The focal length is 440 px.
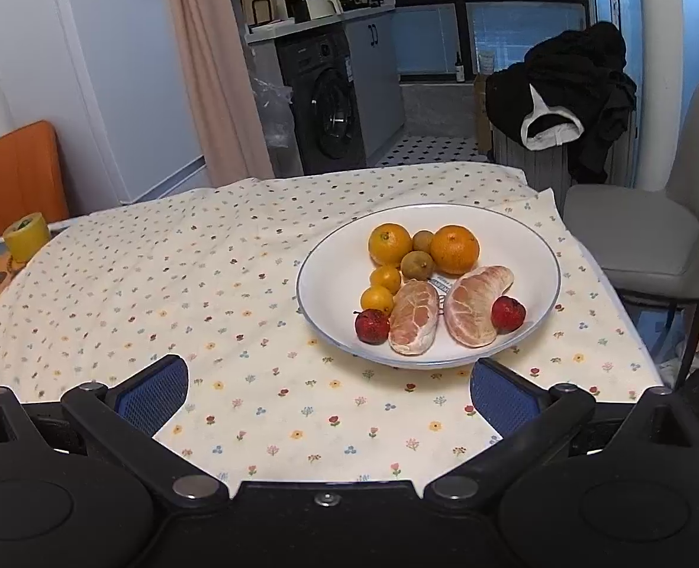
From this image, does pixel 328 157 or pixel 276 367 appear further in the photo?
pixel 328 157

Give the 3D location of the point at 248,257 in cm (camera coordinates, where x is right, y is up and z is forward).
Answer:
(-10.8, 2.8, 46.6)

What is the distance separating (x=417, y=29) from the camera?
251.6 cm

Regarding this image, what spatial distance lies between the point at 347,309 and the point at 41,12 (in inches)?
46.45

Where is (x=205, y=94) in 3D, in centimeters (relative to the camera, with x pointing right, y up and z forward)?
(-44.7, 58.5, 123.4)

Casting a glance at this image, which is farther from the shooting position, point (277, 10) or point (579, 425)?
point (277, 10)

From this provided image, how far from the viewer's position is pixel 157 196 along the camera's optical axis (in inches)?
46.46

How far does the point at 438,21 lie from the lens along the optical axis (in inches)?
95.59

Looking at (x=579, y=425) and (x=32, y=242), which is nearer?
(x=579, y=425)

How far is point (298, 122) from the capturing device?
1726 mm

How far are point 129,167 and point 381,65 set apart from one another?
1.84 meters

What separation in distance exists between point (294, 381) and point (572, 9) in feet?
9.05

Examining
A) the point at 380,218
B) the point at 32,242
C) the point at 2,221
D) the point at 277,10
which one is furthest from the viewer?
the point at 277,10

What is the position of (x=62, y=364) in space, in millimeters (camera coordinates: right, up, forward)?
(-275, -82, 358)

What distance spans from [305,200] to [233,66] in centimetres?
96.6

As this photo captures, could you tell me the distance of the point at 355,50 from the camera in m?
2.08

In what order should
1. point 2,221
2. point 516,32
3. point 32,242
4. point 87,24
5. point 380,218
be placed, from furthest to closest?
point 516,32, point 2,221, point 87,24, point 32,242, point 380,218

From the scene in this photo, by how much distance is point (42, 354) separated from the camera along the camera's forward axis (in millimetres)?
376

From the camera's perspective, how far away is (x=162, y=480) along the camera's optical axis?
5.7cm

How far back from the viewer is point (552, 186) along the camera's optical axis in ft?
3.90

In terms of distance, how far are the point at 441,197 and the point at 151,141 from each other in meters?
0.95

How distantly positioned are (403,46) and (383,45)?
0.29m

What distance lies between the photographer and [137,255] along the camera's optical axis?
0.51 metres
